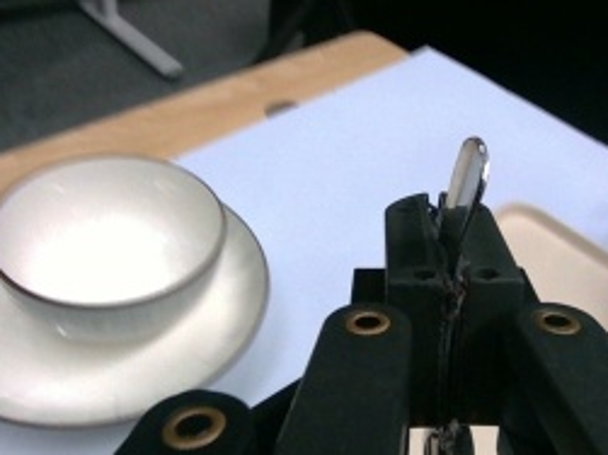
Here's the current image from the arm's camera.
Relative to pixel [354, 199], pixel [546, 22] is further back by 0.633 metres.
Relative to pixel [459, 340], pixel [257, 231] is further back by 0.326 metres.
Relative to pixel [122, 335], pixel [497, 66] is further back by 0.933 metres.
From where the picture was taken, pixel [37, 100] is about 1.486 metres away.
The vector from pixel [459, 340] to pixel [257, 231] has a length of 0.331 metres.
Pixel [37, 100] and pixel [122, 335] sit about 1.397 metres from each other.
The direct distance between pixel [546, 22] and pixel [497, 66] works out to 0.160 metres.
